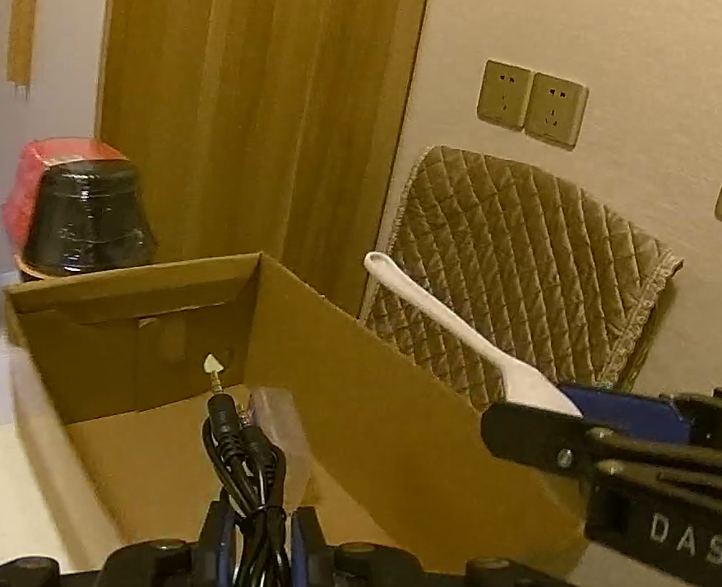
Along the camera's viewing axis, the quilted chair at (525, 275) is 0.78 m out.
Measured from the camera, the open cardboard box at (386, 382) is 0.40 m away.
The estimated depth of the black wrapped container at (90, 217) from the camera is 0.47 m.
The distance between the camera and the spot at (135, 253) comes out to 0.50 m.
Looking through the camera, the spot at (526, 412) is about 0.19 m away.
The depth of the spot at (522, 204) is 0.79 m.
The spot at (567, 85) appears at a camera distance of 0.76 m.
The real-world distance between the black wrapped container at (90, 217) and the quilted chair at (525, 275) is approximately 0.54 m.
